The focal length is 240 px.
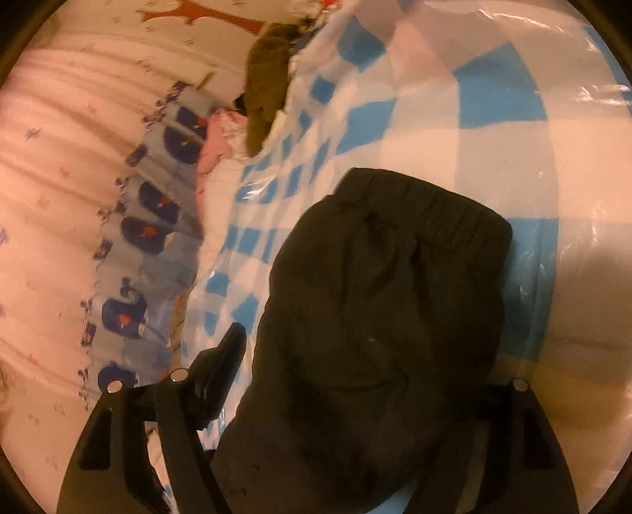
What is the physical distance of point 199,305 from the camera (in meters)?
0.59

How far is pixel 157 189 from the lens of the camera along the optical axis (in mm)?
846

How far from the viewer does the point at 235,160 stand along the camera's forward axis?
809mm

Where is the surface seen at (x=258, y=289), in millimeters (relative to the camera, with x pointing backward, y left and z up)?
(-394, 97, -42)

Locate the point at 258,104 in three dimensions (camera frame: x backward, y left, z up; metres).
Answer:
(-0.674, 0.196, 0.530)

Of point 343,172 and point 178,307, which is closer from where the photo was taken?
point 343,172

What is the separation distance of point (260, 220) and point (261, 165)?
0.763ft

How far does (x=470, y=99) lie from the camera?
12.0 centimetres

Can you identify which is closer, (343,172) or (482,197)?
(482,197)

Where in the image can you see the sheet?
(493, 91)

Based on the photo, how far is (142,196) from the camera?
809 millimetres

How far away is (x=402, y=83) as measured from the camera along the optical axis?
0.18m

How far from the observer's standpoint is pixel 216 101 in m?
0.92

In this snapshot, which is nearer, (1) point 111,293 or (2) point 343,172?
(2) point 343,172

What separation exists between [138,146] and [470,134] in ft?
3.81

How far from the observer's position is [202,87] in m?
0.86

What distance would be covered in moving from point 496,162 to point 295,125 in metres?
0.47

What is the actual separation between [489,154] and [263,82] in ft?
2.57
